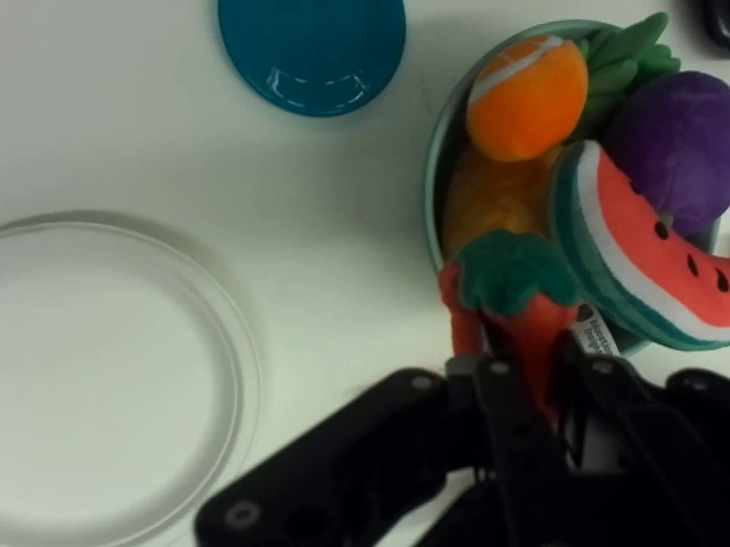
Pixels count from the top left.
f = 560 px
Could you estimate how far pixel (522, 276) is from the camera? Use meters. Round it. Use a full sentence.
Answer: The camera is separated from pixel (522, 276) by 0.15 m.
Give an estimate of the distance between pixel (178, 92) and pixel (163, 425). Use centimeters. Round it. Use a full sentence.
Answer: The estimated distance from pixel (163, 425) to pixel (178, 92) is 18 cm.
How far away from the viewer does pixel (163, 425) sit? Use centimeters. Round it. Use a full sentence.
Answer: Pixel (163, 425) is at a depth of 31 cm.
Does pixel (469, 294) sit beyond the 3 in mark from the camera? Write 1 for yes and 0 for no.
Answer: 1
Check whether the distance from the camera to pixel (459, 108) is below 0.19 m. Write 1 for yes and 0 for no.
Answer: 0
